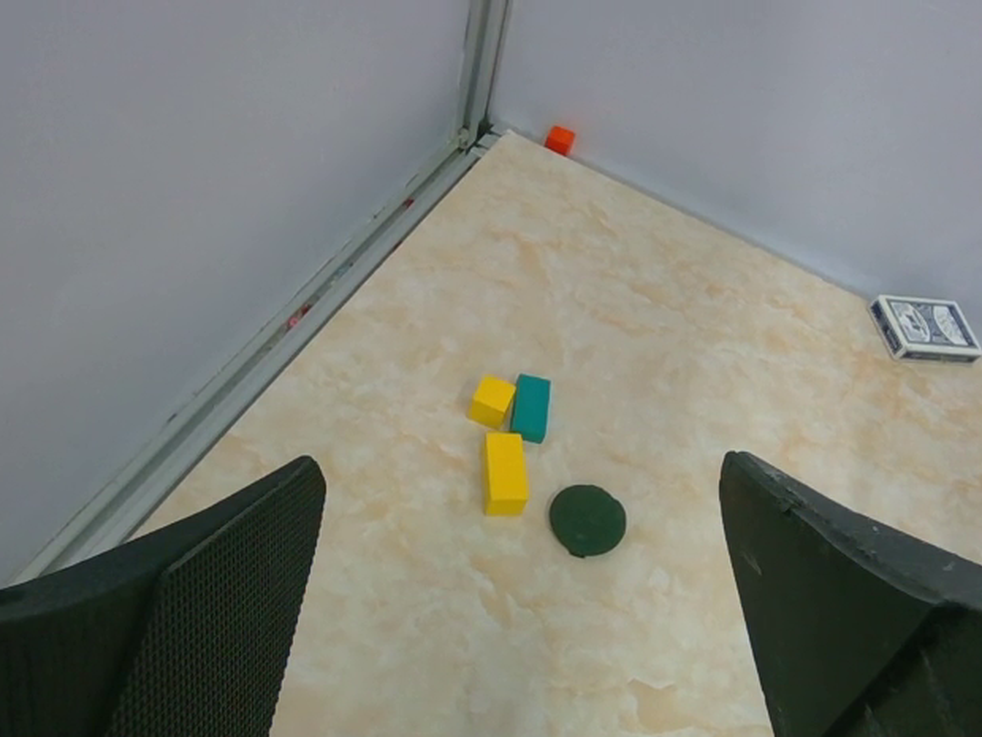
I'd like to know the distance between the teal block @ (531, 387) and the dark green round disc @ (586, 515). Roughly is fine. Answer: About 11 cm
Set the gripper width for the dark green round disc @ (586, 515): how wide is it? Roughly is fine. Answer: About 5 cm
